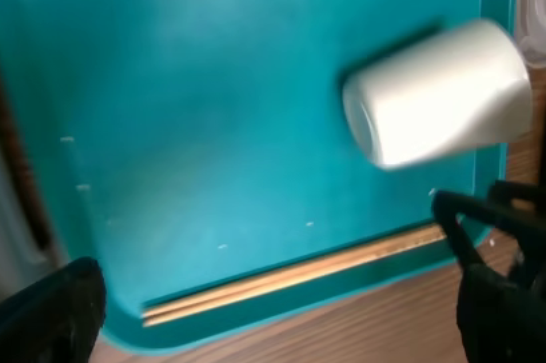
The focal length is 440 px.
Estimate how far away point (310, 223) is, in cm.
30.6
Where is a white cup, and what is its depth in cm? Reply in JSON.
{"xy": [437, 102], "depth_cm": 24.7}
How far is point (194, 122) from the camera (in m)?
0.26
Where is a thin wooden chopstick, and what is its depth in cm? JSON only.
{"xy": [325, 266], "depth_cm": 31.8}
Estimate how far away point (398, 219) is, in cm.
32.9
